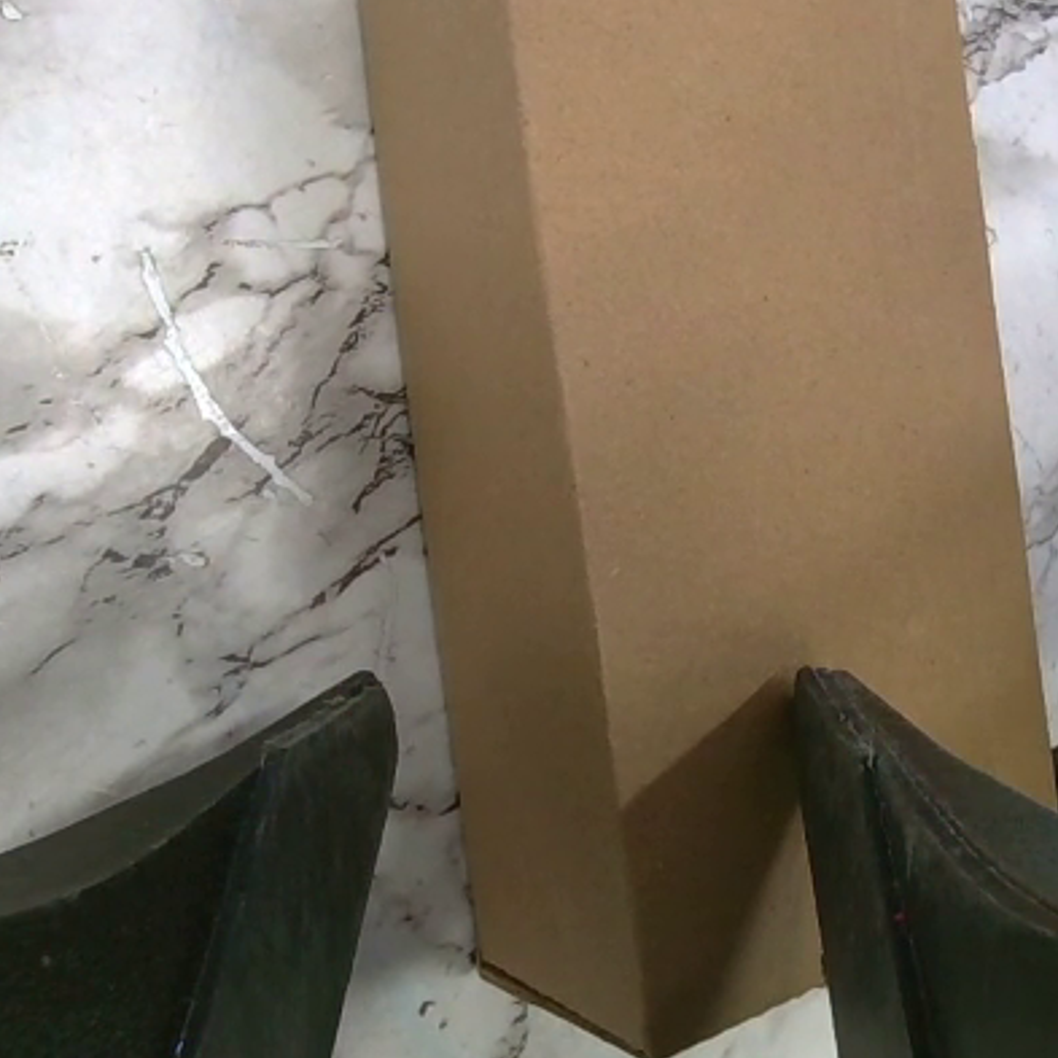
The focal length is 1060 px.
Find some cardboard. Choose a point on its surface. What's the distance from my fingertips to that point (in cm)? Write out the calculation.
Where the fingertips would meet: pixel (591, 694), depth ≈ 14.9 cm
Cardboard: pixel (677, 144), depth ≈ 14.3 cm
Ahead = object depth - fingertip depth = 14.3 - 14.9 = -0.6 cm
Right of the fingertips ≈ 1.2 cm
Down from the fingertips ≈ -7.6 cm
Total distance = sqrt(ahead^2 + right^2 + down^2) = sqrt((-0.6)^2 + 1.2^2 + (-7.6)^2) = 7.7 cm
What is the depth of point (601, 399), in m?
0.135
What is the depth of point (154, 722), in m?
0.149
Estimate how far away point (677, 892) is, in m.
0.136
